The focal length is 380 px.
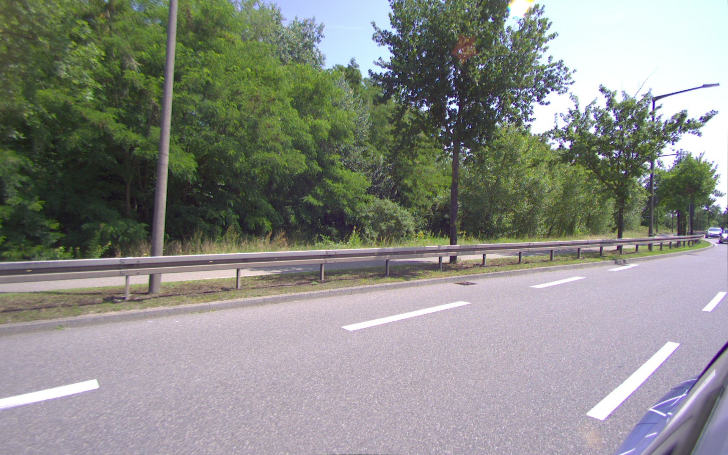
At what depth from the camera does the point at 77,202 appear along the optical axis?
1158 cm

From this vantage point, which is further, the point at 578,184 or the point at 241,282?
the point at 578,184

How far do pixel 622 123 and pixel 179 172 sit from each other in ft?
61.8

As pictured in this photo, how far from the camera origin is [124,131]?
10.4 metres

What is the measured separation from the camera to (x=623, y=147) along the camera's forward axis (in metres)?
17.8

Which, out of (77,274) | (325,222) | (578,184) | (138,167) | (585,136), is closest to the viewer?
(77,274)

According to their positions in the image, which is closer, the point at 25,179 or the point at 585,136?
the point at 25,179

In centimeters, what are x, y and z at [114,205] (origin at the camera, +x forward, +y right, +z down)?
(1333, -865, -60)

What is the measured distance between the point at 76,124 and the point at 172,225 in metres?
4.44

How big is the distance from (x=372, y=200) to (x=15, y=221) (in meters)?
14.1

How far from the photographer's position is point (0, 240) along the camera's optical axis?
9.80m

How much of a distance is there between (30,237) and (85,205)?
1.62 metres

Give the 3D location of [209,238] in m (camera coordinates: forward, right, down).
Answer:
(14.09, -5.61, 0.55)

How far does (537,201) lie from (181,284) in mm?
22879

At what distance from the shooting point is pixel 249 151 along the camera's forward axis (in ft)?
49.6

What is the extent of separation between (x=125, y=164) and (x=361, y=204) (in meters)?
10.7

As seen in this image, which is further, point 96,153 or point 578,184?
point 578,184

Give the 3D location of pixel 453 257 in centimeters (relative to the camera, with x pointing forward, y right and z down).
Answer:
(1218, 305, 107)

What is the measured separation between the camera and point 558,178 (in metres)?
25.2

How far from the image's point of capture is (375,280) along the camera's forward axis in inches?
353

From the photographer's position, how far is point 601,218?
32261mm

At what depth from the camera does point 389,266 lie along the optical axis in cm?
1170

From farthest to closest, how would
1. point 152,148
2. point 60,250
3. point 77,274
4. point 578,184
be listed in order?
point 578,184 → point 60,250 → point 152,148 → point 77,274
